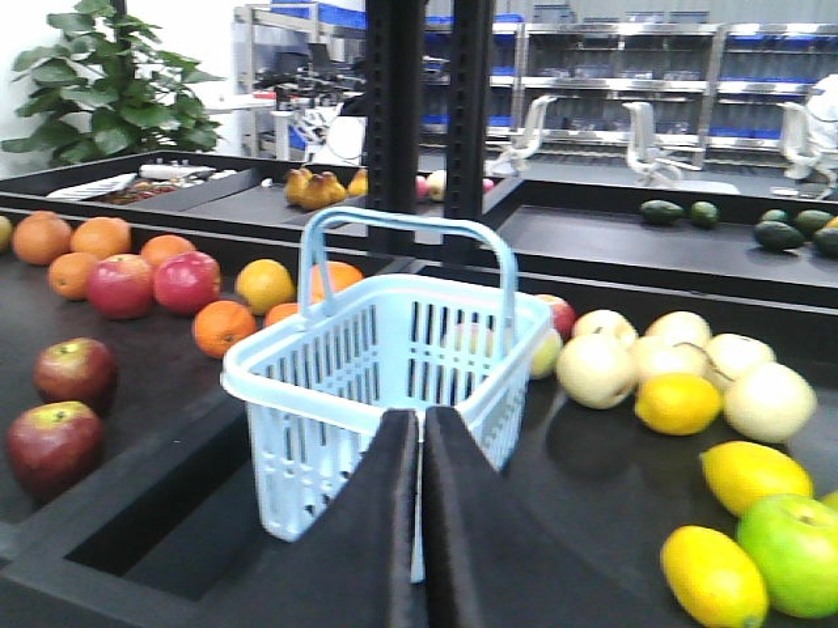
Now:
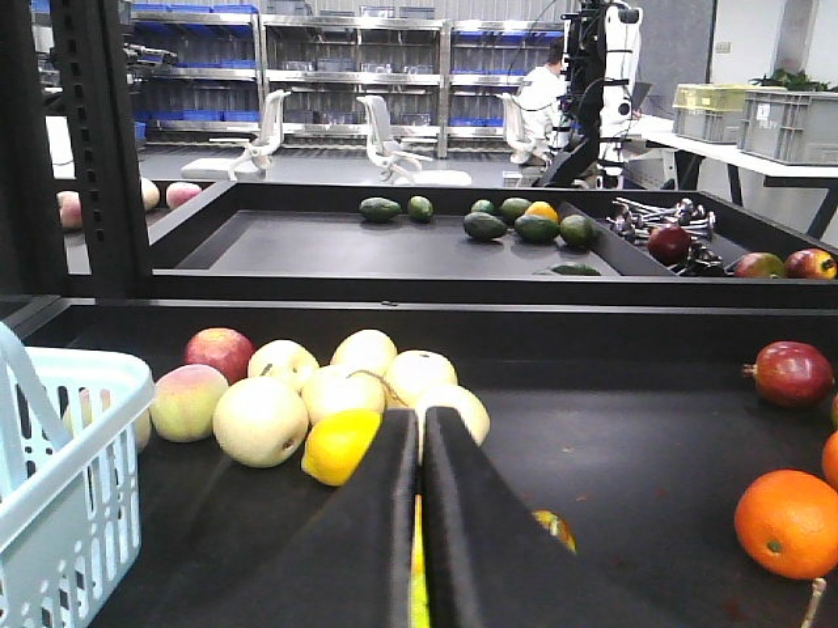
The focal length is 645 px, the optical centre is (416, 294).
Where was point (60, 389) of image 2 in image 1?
[474, 314]
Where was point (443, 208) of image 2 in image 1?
[726, 216]
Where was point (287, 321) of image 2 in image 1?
[601, 296]
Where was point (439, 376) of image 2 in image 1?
[761, 358]
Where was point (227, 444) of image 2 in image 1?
[568, 383]
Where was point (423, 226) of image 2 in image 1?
[706, 232]
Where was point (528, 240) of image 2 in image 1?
[829, 254]
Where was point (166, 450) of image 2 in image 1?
hidden
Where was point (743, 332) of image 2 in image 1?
out of view
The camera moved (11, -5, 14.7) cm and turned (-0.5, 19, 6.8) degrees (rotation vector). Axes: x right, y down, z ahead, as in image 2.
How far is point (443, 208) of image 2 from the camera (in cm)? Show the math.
In image 1: (726, 216)
Lens distortion: small
With the camera's turn undone = (726, 216) rotated by (0.5, -19, -6.8) degrees = (482, 197)
Shift in x = 482 - 443 = 39 px
Pixels from centre = 482 - 416 = 66 px
Depth = (focal length × move right - pixels from centre × move ahead) / shift = (645 × 11 - 66 × 14.7) / 39 = (7095 - 970.2) / 39 = 6124.8 / 39 = 157.0 cm
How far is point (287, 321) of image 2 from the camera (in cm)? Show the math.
In image 1: (601, 296)
Lens distortion: small
With the camera's turn undone = (601, 296) rotated by (0.5, -19, -6.8) degrees = (381, 282)
Shift in x = 381 - 287 = 94 px
Pixels from centre = 381 - 416 = -35 px
Depth = (focal length × move right - pixels from centre × move ahead) / shift = (645 × 11 - (-35) × 14.7) / 94 = (7095 - (-514.5)) / 94 = 7609.5 / 94 = 81.0 cm
